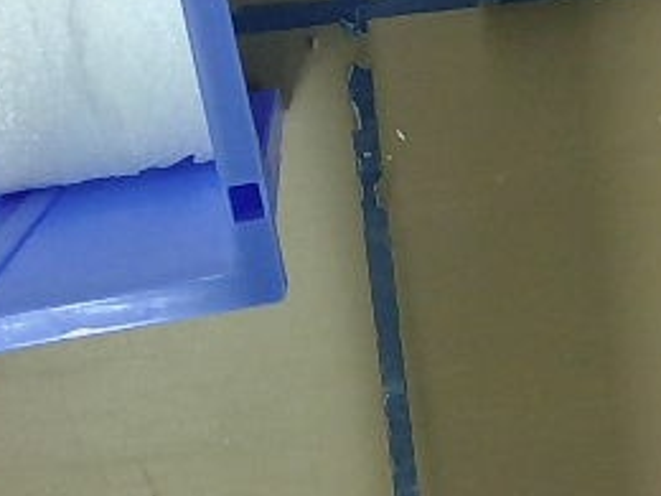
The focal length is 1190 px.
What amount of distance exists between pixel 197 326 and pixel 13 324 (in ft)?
0.516

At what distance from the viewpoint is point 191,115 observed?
418mm

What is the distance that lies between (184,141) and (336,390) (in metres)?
0.127

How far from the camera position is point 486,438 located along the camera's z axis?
494 mm

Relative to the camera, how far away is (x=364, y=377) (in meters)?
0.484

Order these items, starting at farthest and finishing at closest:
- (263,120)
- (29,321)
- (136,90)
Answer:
1. (136,90)
2. (263,120)
3. (29,321)

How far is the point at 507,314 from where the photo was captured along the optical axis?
0.476 m

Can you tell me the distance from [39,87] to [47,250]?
0.074m

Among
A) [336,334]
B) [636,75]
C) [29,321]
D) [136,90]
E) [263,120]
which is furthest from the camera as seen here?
[336,334]

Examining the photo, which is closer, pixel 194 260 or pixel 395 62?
pixel 194 260

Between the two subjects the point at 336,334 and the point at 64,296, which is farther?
the point at 336,334

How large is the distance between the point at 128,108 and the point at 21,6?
4.9 cm

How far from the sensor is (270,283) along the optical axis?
1.050 ft

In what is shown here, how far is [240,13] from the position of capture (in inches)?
17.05

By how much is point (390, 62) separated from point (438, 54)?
18mm

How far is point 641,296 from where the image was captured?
0.474 m

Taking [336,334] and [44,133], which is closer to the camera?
[44,133]

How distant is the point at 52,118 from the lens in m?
0.418

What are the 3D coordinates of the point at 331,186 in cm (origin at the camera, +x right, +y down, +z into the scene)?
(0.1, -2.4, 45.6)

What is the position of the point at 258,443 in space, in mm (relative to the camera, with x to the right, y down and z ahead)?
(-29, 80, 493)

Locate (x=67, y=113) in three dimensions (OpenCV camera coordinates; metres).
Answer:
(-0.092, -0.047, 0.417)

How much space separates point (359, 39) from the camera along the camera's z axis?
437mm
